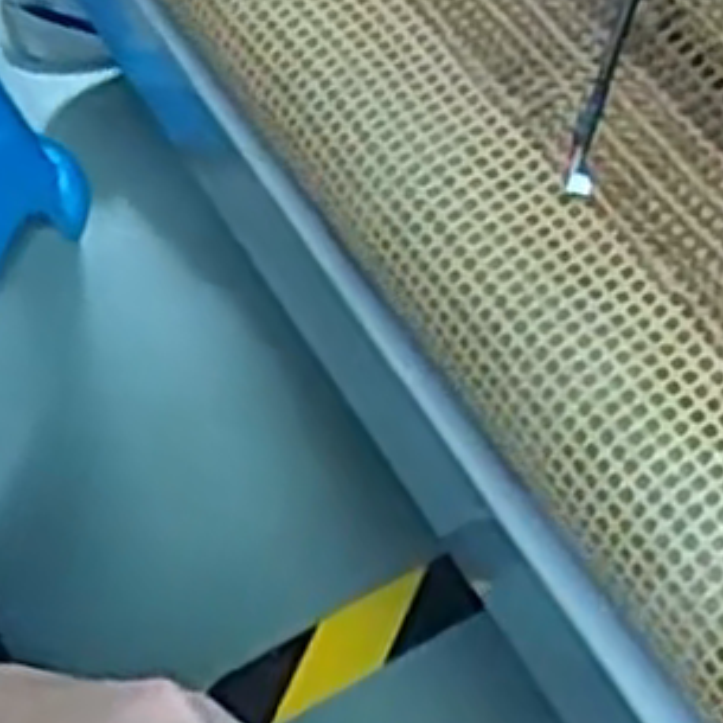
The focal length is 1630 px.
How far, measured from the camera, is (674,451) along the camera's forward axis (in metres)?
0.414

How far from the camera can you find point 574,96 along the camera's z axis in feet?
1.531

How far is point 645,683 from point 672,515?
55 millimetres

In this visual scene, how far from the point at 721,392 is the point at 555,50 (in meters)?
0.121

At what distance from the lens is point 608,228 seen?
443mm

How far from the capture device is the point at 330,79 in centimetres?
49.0

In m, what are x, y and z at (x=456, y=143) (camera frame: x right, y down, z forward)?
(0.027, -0.063, 0.469)

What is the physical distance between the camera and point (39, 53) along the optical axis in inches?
46.48

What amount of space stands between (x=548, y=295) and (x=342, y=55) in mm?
106

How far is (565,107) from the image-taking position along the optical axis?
0.464 m

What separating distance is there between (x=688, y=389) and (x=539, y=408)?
40mm

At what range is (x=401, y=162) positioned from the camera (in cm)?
47.5

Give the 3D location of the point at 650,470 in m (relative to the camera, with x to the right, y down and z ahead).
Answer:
(0.073, 0.028, 0.413)

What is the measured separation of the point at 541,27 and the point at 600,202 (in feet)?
0.223

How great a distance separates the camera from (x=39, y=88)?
3.909 feet

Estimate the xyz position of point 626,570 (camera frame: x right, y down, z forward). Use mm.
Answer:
(67, 53, 417)

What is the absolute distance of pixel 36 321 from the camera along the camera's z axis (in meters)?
1.164
